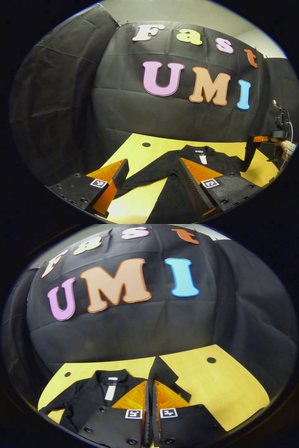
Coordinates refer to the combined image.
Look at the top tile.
[INFO] the white tag at (203, 159) camera depth: 0.410 meters.
[INFO] camera-to-point at (119, 156) distance: 0.397 meters.
[INFO] measured distance the point at (221, 147) to the white tag at (203, 159): 0.274 meters.
[INFO] the point at (226, 91) z distance from camera: 0.580 meters.
[INFO] line length the point at (200, 148) to the point at (119, 156): 0.473 meters.
[INFO] depth to the point at (82, 161): 0.516 meters.
[INFO] Distance (the point at (72, 131), the point at (181, 155)): 0.663 meters.
